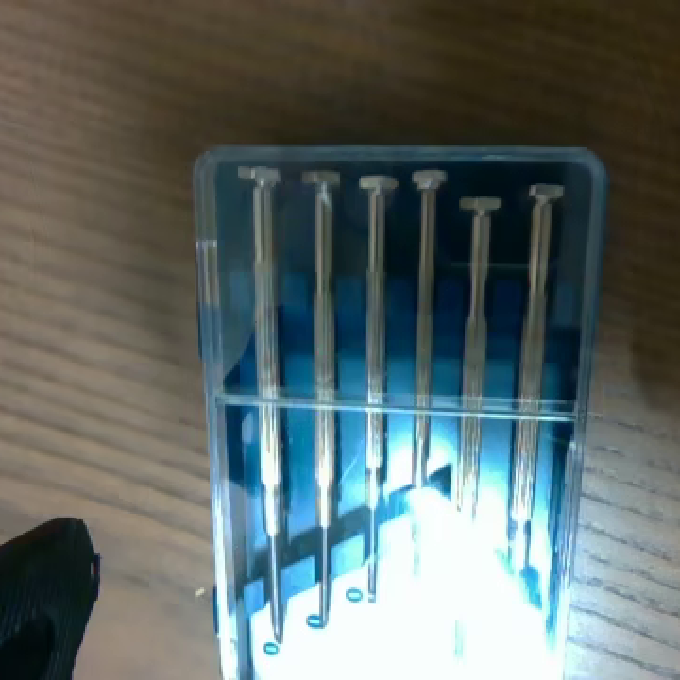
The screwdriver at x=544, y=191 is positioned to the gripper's right.
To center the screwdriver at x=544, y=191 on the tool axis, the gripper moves 2.8 cm to the right and 4.7 cm up.
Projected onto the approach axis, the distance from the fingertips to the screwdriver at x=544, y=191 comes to 4.3 cm.
